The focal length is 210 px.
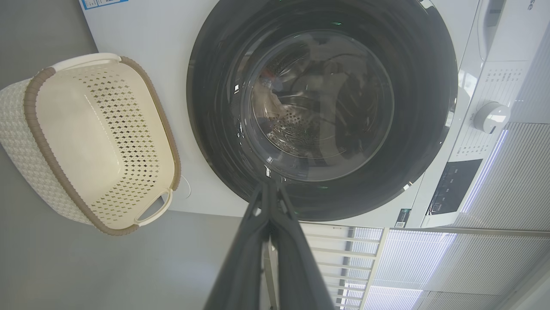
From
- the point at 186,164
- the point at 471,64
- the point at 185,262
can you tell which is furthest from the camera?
the point at 185,262

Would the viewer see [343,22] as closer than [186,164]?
Yes

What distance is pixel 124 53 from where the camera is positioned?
391mm

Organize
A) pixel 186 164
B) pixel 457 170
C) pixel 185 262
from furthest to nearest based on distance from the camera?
pixel 185 262 > pixel 186 164 > pixel 457 170

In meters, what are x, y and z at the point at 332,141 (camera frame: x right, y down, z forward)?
(0.118, -0.019, 0.424)

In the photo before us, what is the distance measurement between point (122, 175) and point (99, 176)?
0.159 ft

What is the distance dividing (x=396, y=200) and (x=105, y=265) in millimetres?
637

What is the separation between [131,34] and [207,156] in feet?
0.856

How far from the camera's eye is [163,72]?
398mm

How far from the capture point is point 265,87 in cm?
40.6

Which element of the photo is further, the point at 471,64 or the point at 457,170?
the point at 457,170

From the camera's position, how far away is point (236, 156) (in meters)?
0.424

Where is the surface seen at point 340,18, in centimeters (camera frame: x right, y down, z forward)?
(10.0, -19.9, 31.0)

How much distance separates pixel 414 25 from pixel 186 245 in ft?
2.760

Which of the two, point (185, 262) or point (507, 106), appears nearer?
point (507, 106)

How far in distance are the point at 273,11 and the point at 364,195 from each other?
1.176ft

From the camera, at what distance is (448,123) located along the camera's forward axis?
0.313 m

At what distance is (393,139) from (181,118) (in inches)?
16.51

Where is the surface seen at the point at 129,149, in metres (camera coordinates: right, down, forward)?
(-0.327, -0.004, 0.472)

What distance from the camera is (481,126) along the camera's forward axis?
330 mm

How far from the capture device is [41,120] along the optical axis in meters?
0.330

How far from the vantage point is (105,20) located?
36.7cm

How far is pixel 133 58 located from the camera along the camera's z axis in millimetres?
394
